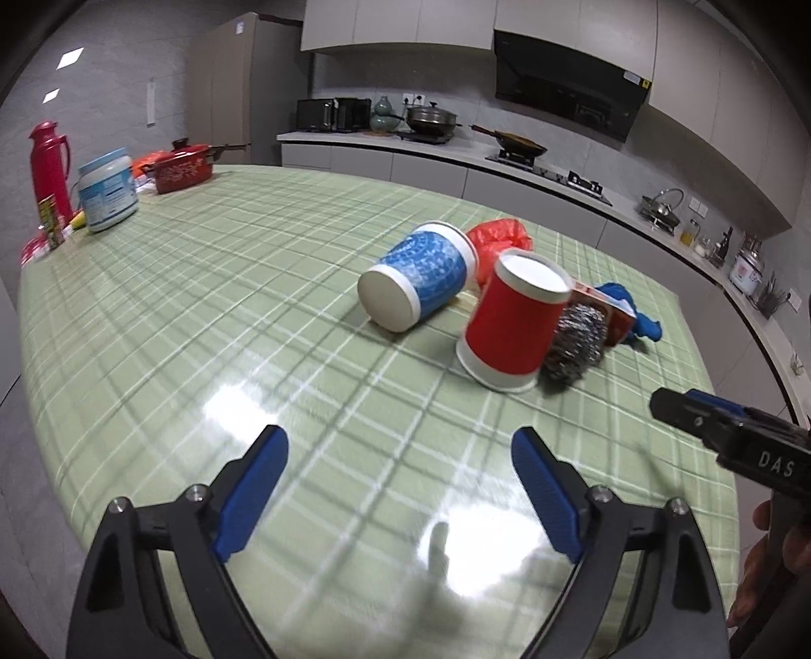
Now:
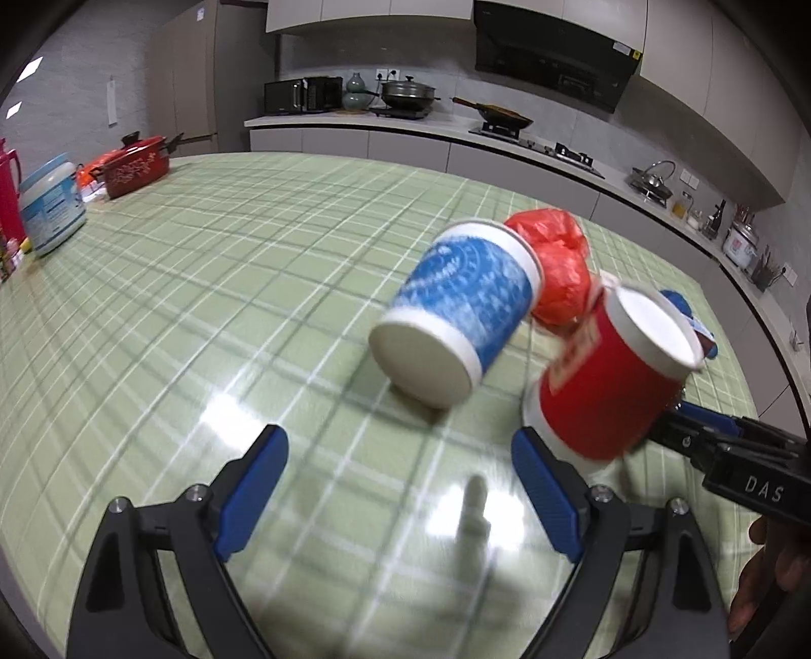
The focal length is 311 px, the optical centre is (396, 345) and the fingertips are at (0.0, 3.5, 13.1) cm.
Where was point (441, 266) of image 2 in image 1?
[403, 246]
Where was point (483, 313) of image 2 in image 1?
[422, 270]
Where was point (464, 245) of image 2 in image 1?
[420, 235]
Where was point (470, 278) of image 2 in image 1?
[418, 251]
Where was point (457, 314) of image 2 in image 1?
[406, 269]
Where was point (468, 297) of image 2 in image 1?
[414, 261]
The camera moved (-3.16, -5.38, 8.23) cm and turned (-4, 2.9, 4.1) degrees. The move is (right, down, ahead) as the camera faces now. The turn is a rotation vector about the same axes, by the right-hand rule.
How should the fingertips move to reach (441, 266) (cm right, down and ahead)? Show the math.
Match in image 1: (403, 246)
Lens distortion: small
With the camera's turn undone = (403, 246) rotated by (4, -2.9, -4.1) degrees = (379, 222)
Disparity in x = 379 - 441 = -62 px
Pixels from centre = 379 - 396 = -17 px
Depth = (focal length × move right - pixels from centre × move ahead) / disparity = (311 × (-3.16) - (-17) × 8.23) / (-62) = (-982.76 - (-139.91)) / (-62) = -842.85 / (-62) = 13.6 cm
Right of the camera ≈ 2.1 cm
Down from the camera ≈ -3.6 cm
From the fingertips = (right, down, depth) - fingertips = (2.1, -3.6, 13.6) - (0.0, 3.5, 13.1) = (2.1, -7.1, 0.5) cm
Between the fingers? no
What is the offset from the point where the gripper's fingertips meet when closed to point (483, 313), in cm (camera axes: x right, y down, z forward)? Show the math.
Match in image 1: (422, 270)
Lens distortion: small
With the camera's turn undone = (422, 270) rotated by (4, -2.9, -4.1) degrees = (400, 246)
Disparity in x = 400 - 483 = -83 px
Pixels from centre = 400 - 396 = 4 px
Depth = (focal length × move right - pixels from centre × move ahead) / disparity = (311 × (-3.16) - 4 × 8.23) / (-83) = (-982.76 - 32.92) / (-83) = -1015.68 / (-83) = 12.2 cm
Right of the camera ≈ 3.6 cm
Down from the camera ≈ -1.3 cm
From the fingertips = (right, down, depth) - fingertips = (3.6, -1.3, 12.2) - (0.0, 3.5, 13.1) = (3.6, -4.8, -0.9) cm
Between the fingers? no
